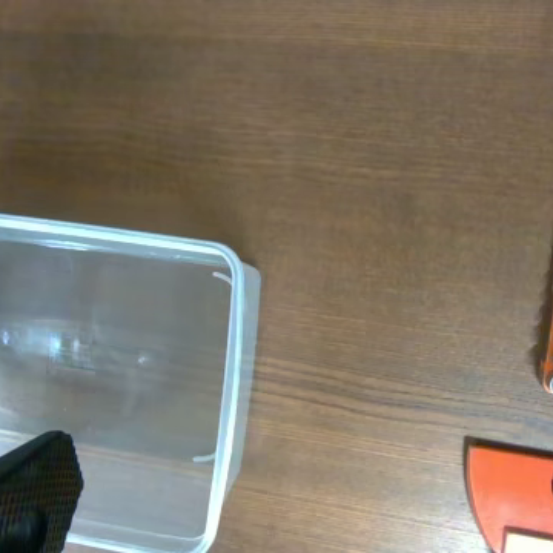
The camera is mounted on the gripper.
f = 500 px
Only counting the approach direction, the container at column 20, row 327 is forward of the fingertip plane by 10.9 inches.
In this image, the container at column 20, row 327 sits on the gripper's left.
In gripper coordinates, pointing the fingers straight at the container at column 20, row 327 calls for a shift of 9.4 inches left and 5.4 inches down.
